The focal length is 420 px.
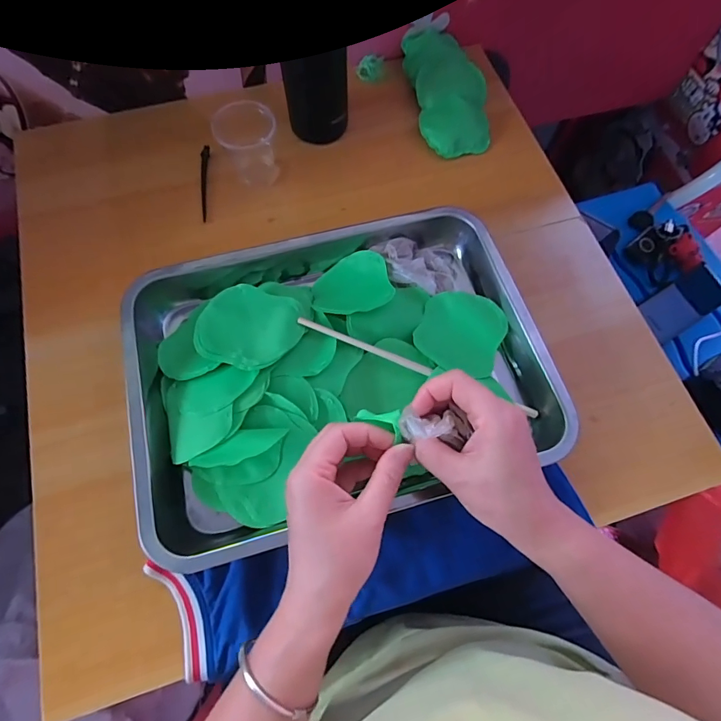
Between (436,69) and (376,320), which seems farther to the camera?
(436,69)

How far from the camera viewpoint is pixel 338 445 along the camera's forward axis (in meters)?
0.261

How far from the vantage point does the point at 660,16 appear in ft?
3.037

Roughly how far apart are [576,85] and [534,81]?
12.8cm

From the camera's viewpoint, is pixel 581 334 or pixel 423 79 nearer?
pixel 581 334

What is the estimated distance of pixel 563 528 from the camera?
0.262 metres

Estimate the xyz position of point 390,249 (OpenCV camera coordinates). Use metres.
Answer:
(0.031, -0.114, 0.426)

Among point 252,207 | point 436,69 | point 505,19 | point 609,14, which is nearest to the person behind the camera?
point 252,207

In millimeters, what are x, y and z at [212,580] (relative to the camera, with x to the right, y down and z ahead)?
(-117, 173, 330)

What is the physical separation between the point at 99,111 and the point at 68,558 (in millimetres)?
546

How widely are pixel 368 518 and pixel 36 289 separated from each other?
435mm

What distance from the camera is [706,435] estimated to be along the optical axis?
15.44 inches

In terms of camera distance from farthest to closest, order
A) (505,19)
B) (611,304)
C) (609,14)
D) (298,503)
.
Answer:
(505,19), (609,14), (611,304), (298,503)

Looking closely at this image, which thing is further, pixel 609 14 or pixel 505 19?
pixel 505 19

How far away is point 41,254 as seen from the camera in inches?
18.54

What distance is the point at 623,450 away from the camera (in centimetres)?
42.6

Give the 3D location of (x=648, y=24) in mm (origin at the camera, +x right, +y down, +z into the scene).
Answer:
(654, -763, 948)

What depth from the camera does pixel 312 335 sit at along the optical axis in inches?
14.74

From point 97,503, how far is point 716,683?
0.453 metres

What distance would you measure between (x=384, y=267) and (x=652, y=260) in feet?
1.366

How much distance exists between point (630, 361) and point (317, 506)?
13.89 inches

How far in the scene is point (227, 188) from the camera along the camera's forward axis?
1.608 feet

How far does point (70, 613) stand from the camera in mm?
326
